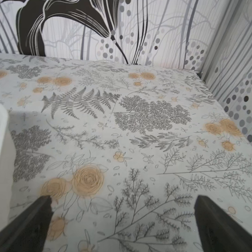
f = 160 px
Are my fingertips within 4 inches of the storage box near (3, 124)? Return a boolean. false
